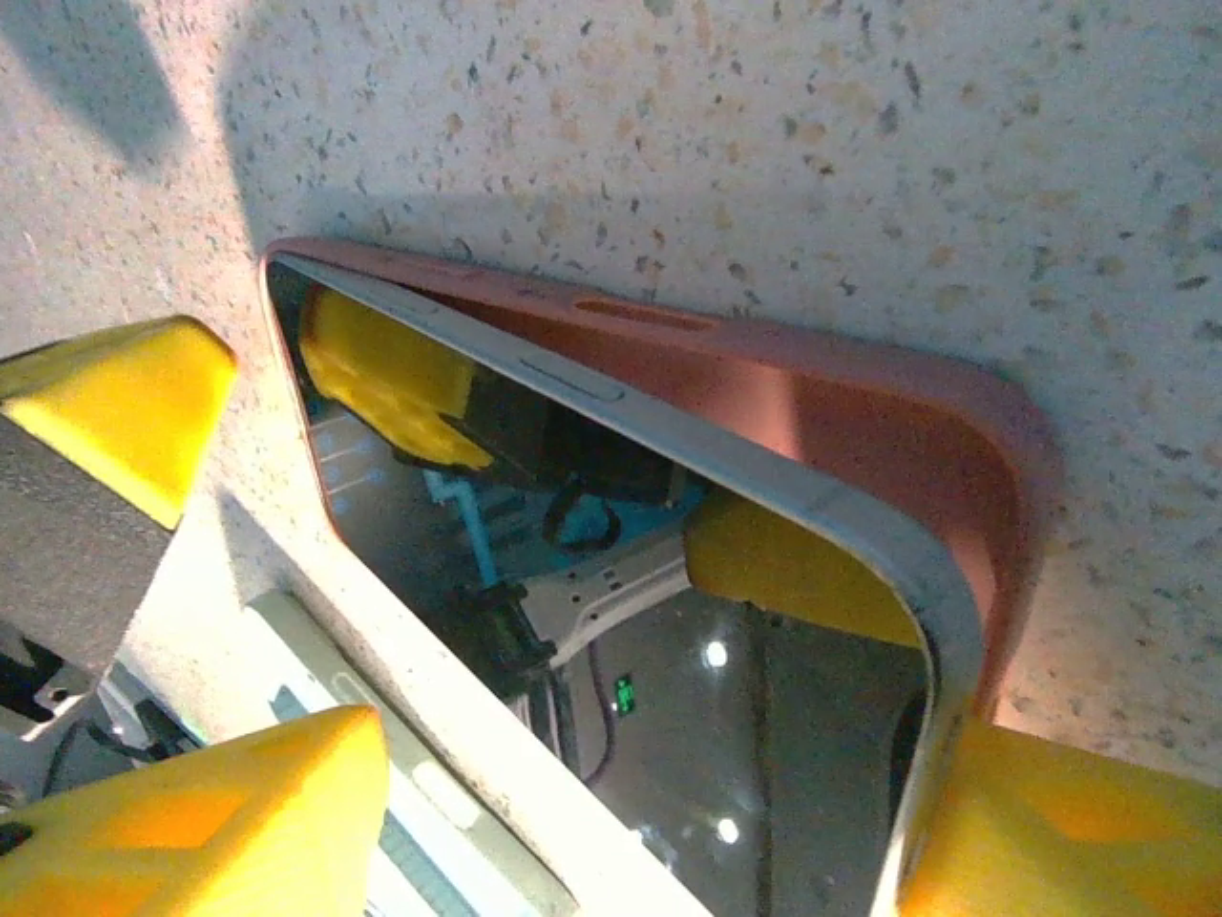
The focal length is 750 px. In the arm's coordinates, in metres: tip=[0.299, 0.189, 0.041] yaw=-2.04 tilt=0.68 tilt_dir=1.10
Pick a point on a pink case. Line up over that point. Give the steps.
Pink case: pixel (940, 438)
Spot straight below the gripper: (758, 614)
Gap right in the image ≈ 0.024 m
Gap up in the image ≈ 0.040 m
Image right, in the arm's axes = (cos(yaw), sin(yaw)) = (cos(-2.04), sin(-2.04)) = (-0.452, -0.892)
Image up, in the arm's axes = (-sin(yaw), cos(yaw)) = (0.892, -0.452)
Move = gap right × image right + gap up × image up = 0.024 × (-0.452, -0.892) + 0.040 × (0.892, -0.452) = (0.025, -0.039) m
Goal = tip + move = (0.299, 0.189) + (0.025, -0.039) = (0.324, 0.150) m
Length of the move = √(0.025² + (-0.039)²) = 0.046 m
Lined up to begin with (within 0.02 m)? 0.046 ≥ 0.02, so no
